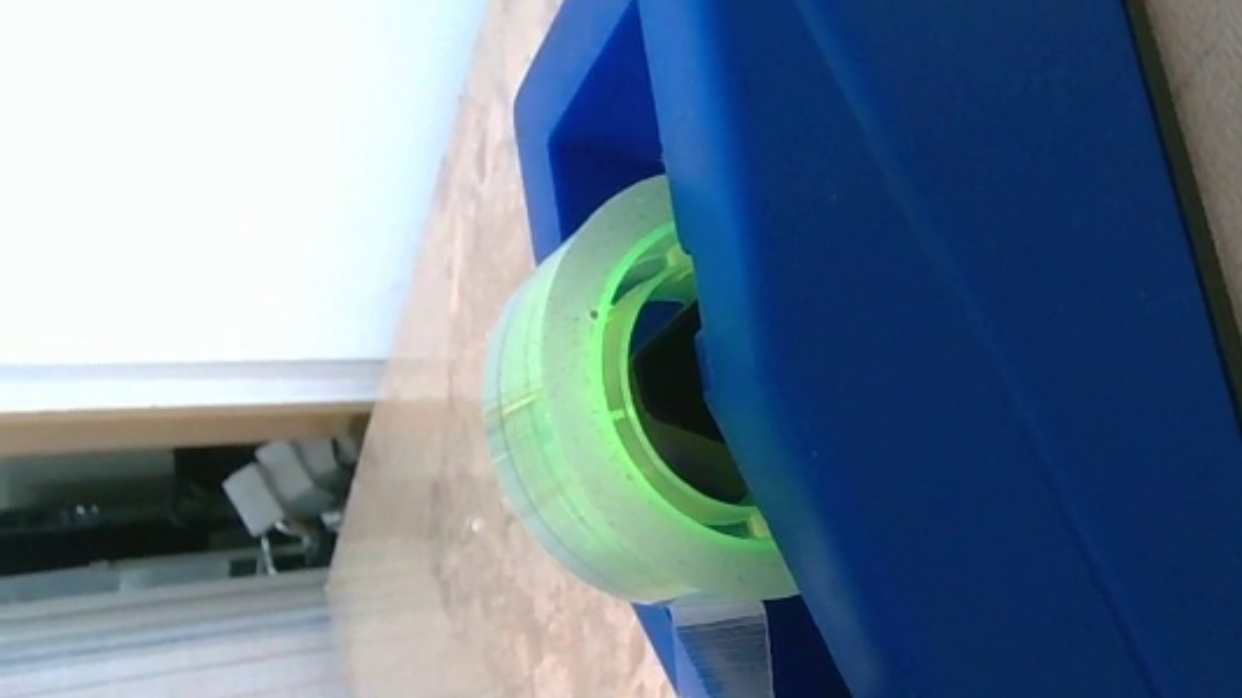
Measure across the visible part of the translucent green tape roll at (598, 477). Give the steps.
Actual size ≈ 3.6 cm
Edges: (558, 253), (667, 598)
Size in pixels = sqrt((667 - 558)^2 + (598 - 253)^2) = 362 px
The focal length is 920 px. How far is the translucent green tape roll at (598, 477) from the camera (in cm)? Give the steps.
Distance from the camera = focal length * actual size / size in pixels = 920 * 3.6 / 362 = 9.1 cm
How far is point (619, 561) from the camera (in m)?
0.092
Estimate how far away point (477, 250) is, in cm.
38.9
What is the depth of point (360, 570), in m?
0.714
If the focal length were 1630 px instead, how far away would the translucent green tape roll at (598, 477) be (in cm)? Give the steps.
Distance from the camera = focal length * actual size / size in pixels = 1630 * 3.6 / 362 = 16.2 cm
